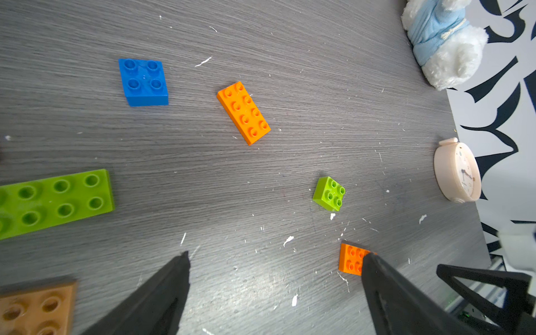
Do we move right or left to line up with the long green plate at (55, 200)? left
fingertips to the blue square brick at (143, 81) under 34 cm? Yes
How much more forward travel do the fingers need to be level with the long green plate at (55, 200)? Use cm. 4.1
